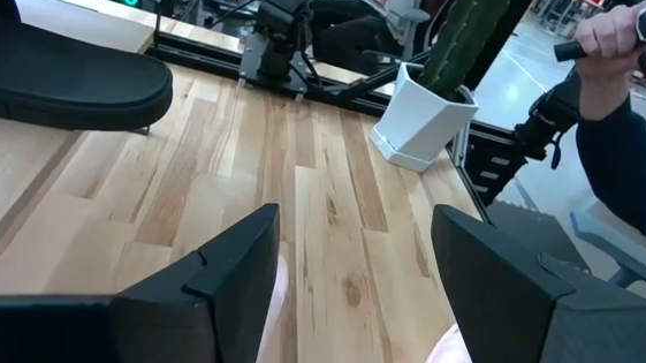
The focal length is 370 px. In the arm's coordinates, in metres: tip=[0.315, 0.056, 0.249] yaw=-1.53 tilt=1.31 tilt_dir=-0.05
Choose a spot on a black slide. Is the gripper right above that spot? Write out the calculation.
Black slide: at (42, 78)
Where the gripper would land: below the image
Offset right in the image ≈ -0.187 m
Offset up in the image ≈ 0.156 m
Image right, in the arm's axes = (cos(yaw), sin(yaw)) = (cos(-1.53), sin(-1.53)) = (0.041, -0.999)
Image up, in the arm's axes = (-sin(yaw), cos(yaw)) = (0.999, 0.041)
Move = offset right × image right + offset up × image up = -0.187 × (0.041, -0.999) + 0.156 × (0.999, 0.041) = (0.148, 0.193) m
Target = tip + move = (0.315, 0.056) + (0.148, 0.193) = (0.463, 0.249) m
Length of the move = √(0.148² + 0.193²) = 0.243 m
Lined up (within 0.02 m)? 0.243 ≥ 0.02, so no
